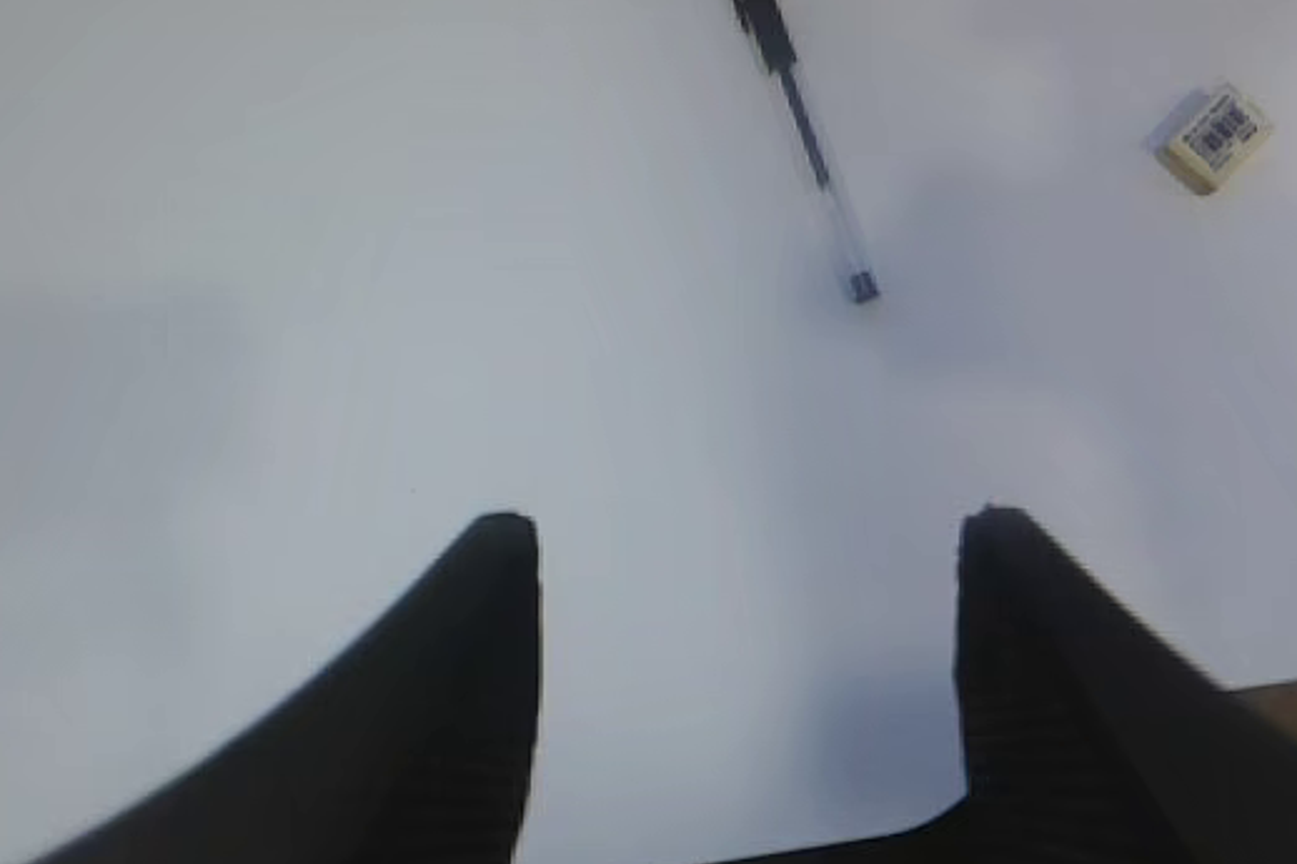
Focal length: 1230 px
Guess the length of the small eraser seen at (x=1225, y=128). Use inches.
1.4

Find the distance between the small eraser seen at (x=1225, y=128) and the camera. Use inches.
16.2

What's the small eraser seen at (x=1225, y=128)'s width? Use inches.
0.9

